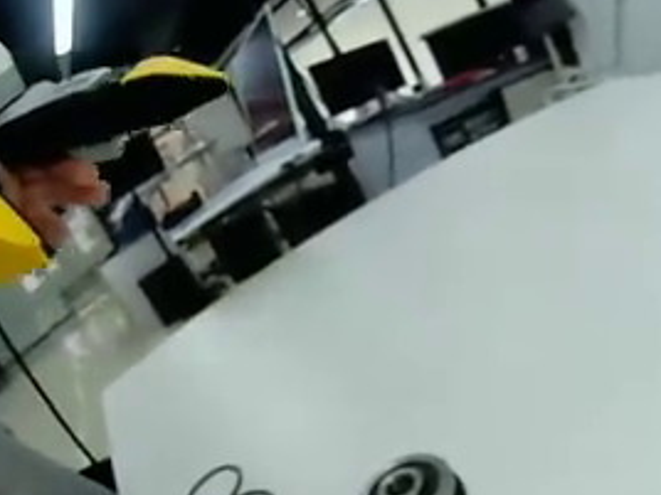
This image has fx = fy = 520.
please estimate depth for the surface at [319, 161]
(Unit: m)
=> 0.9 m.
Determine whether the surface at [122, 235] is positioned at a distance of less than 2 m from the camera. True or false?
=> False.
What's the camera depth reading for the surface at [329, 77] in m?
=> 2.8 m.
